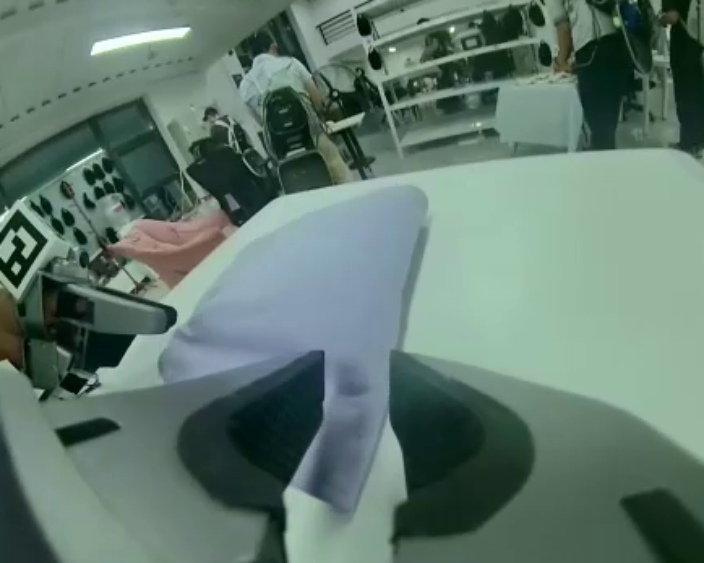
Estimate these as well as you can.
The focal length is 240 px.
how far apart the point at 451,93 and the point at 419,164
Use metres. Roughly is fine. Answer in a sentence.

Between the point at 451,93 and the point at 419,164, the distance is 0.9 m.

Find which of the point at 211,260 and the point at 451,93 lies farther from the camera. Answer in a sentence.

Given the point at 211,260 and the point at 451,93, the farther one from the lens is the point at 451,93.

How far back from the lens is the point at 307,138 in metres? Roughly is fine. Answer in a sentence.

The point at 307,138 lies at roughly 1.3 m from the camera.

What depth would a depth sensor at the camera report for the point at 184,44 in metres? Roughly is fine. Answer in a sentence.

The point at 184,44 lies at roughly 2.1 m from the camera.

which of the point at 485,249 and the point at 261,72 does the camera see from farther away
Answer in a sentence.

Checking the point at 485,249 against the point at 261,72, the farther from the camera turns out to be the point at 261,72.

